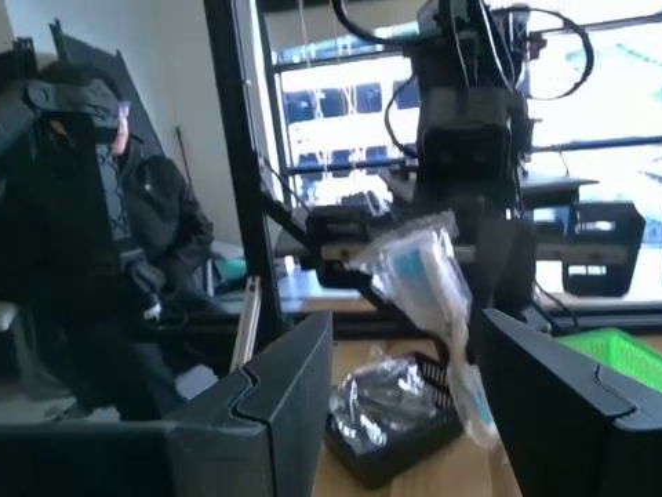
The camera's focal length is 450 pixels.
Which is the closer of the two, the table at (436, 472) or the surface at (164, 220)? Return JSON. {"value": "table at (436, 472)"}
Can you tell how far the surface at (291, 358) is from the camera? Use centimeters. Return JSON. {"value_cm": 7.7}
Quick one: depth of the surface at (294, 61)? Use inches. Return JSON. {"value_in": 132.9}
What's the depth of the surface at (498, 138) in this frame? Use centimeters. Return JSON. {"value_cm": 22.9}
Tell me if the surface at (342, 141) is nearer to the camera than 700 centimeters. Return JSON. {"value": true}
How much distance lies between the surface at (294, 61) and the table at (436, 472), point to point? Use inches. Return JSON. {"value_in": 134.1}
